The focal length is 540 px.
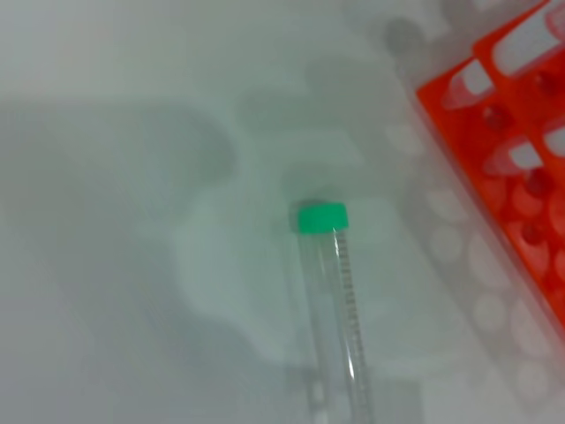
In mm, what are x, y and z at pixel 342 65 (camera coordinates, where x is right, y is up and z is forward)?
(32, 72, 261)

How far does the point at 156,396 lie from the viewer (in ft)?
0.714

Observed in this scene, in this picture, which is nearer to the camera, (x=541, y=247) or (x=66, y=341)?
(x=66, y=341)

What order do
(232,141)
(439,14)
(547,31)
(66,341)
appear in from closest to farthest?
(547,31), (66,341), (232,141), (439,14)

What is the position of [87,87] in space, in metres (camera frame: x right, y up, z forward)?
(-0.080, 0.054, 0.230)

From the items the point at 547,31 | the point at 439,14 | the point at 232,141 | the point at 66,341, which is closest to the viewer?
the point at 547,31

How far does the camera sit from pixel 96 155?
226mm

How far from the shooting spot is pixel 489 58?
211 millimetres

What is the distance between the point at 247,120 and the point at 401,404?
145 mm

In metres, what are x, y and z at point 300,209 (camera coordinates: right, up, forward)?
(0.011, 0.002, 0.242)

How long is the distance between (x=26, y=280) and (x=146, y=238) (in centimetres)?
4.8

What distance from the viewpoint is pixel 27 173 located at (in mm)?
219

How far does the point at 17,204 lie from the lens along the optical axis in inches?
8.50

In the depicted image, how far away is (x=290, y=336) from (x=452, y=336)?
0.079 metres

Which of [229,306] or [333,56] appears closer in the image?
[229,306]

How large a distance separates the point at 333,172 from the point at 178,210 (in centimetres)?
7.3

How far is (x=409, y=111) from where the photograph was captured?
0.264 metres

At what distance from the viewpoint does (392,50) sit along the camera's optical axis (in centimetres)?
27.0

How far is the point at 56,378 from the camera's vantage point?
0.210m

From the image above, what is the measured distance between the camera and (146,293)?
0.726 feet

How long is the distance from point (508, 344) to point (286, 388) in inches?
4.39

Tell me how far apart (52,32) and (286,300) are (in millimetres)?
153

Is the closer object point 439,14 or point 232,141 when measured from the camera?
point 232,141
